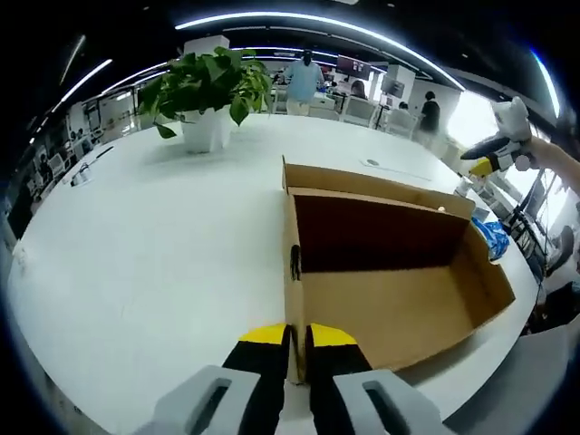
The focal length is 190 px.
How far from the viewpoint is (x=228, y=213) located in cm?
28.2

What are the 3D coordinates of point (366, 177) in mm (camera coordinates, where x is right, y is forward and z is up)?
(119, 311, 104)

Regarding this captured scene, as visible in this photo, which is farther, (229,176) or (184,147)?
(184,147)

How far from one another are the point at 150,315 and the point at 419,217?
1.088 feet

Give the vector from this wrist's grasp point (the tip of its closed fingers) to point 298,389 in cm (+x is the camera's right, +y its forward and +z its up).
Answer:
(0.2, 0.9, -8.8)

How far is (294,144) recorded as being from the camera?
1.731 feet

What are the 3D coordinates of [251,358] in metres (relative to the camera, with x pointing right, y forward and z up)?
(-0.021, 0.070, -0.054)

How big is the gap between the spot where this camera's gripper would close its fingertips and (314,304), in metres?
0.06

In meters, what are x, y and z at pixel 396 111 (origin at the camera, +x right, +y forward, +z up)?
(1.574, 2.302, 2.007)

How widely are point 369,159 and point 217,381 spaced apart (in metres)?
0.62

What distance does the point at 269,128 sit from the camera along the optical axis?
2.107 ft

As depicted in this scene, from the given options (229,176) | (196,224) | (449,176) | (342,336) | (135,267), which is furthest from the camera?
(449,176)

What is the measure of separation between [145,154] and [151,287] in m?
0.54

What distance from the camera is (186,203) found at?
0.29 meters

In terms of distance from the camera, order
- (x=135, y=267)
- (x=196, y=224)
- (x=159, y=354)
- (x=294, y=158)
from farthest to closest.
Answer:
(x=294, y=158) → (x=196, y=224) → (x=135, y=267) → (x=159, y=354)

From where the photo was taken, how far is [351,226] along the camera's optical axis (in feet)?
0.63

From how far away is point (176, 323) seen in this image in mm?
157

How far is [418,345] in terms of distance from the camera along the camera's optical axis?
0.15m

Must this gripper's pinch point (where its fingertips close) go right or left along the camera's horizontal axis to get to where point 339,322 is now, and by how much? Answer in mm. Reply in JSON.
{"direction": "right", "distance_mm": 42}

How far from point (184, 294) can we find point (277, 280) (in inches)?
4.39

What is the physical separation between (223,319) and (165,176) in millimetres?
366

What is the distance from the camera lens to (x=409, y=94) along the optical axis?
12.540 feet

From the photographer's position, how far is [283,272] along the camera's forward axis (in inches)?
8.77

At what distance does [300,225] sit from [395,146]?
84.3 centimetres

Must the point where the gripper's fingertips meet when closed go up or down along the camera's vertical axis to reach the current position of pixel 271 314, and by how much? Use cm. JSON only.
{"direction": "down", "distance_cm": 3.0}

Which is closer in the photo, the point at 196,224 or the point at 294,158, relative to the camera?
the point at 196,224
